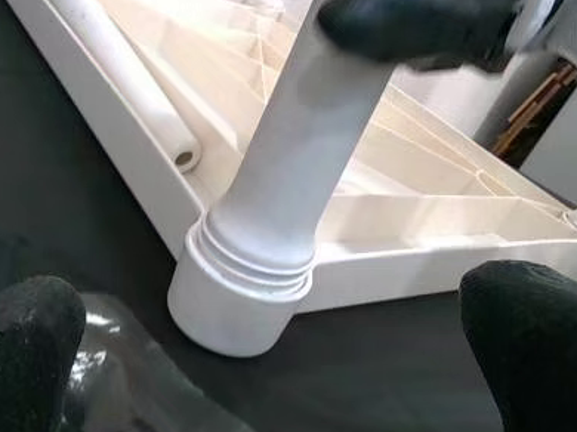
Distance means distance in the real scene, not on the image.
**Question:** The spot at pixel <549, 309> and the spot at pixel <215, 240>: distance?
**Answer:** 0.137 meters.

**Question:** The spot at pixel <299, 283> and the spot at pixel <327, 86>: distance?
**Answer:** 0.073 meters.

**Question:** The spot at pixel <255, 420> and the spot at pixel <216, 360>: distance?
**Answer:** 0.029 meters.

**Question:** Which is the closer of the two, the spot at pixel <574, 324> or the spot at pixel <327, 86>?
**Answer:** The spot at pixel <574, 324>.

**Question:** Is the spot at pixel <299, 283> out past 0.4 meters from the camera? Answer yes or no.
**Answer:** No.

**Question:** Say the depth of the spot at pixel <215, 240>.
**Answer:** 0.206 meters.

